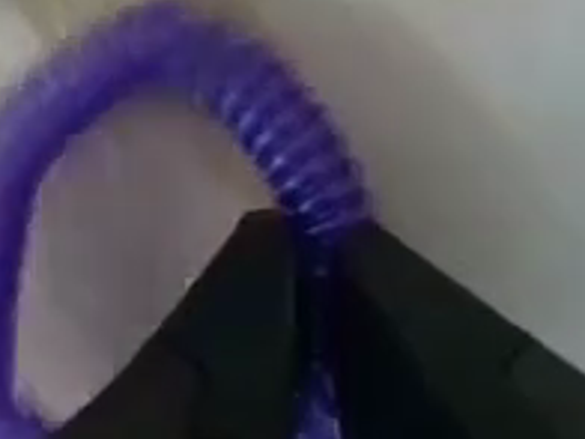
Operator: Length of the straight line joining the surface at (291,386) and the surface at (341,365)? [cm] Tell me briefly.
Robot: Best guess: 2.3cm.
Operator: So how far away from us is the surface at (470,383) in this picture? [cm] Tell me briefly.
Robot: About 7.1cm from the camera.
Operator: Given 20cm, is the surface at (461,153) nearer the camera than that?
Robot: Yes
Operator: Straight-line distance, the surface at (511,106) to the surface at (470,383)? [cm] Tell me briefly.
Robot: About 4.5cm.
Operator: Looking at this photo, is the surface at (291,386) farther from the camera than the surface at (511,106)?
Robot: No
